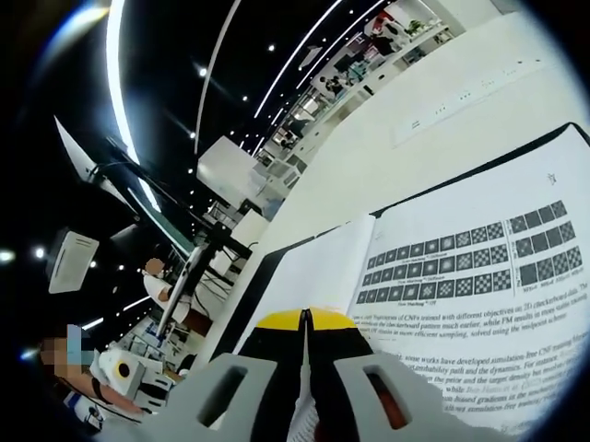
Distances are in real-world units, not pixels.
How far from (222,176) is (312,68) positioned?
3922mm

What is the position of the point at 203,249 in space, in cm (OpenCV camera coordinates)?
(-24.4, 6.0, 43.4)

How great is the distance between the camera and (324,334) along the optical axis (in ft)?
0.25

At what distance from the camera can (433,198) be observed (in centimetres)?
10.9

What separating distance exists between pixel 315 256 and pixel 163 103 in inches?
137.53

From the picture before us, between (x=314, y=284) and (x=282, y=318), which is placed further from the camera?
(x=314, y=284)

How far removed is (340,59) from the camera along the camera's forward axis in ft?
12.07

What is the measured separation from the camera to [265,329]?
80 mm

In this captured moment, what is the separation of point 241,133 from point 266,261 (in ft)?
17.83

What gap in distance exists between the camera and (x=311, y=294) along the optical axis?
0.549ft

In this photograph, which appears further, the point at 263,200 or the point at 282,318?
the point at 263,200

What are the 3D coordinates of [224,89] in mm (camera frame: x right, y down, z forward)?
(-1610, -2798, 3073)

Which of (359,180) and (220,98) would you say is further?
(220,98)

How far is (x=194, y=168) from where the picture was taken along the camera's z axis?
4.22 meters

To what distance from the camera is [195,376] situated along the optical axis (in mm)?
44

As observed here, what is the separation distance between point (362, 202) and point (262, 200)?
161.28 inches

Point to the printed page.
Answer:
(479, 276)

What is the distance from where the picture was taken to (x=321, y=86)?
422.9cm
